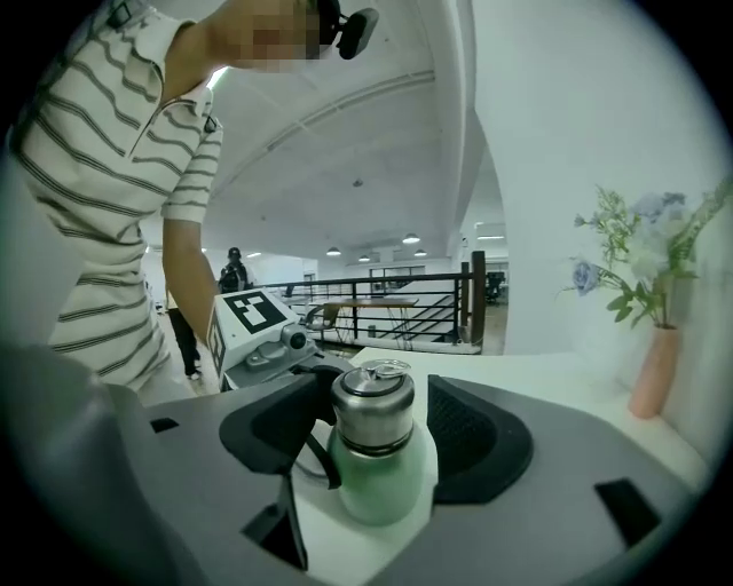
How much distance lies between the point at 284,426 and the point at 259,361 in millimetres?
94

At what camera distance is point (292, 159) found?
2.277 metres

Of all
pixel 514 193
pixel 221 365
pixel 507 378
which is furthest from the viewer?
pixel 514 193

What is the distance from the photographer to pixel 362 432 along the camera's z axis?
0.238ft

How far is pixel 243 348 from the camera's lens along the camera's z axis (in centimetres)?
11.9

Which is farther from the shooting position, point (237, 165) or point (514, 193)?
point (237, 165)

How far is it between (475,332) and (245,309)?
2.383m

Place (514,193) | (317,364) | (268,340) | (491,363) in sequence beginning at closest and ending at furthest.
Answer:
(268,340), (317,364), (491,363), (514,193)

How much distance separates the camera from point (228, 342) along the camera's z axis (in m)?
0.107

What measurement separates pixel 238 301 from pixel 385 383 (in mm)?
154

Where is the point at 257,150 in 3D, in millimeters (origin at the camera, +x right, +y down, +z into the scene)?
(-1686, -2183, 1909)

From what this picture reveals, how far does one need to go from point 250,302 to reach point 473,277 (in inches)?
87.67

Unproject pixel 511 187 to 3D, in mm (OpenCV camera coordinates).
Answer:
(694, -515, 612)

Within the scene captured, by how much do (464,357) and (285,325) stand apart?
41.6 cm

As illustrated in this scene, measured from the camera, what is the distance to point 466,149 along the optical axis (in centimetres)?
119.6

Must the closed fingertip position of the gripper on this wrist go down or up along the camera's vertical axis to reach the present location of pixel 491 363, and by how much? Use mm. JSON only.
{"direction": "down", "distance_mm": 114}

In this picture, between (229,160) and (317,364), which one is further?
(229,160)

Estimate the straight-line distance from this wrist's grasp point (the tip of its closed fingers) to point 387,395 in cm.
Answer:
3.4

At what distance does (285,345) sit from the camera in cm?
15.5

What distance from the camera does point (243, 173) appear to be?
2313 mm

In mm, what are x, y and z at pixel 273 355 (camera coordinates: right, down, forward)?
(-85, 56, 139)

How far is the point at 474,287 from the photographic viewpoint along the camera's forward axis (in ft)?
6.192

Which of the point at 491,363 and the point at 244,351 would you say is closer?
the point at 244,351

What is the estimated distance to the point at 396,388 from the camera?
0.080 metres

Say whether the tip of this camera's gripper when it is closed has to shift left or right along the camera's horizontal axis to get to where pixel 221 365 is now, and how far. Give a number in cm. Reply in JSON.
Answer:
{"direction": "left", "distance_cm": 11.4}

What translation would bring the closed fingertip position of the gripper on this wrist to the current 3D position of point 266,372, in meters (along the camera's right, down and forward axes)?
(-0.082, 0.016, 0.024)

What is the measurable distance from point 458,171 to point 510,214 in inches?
58.78
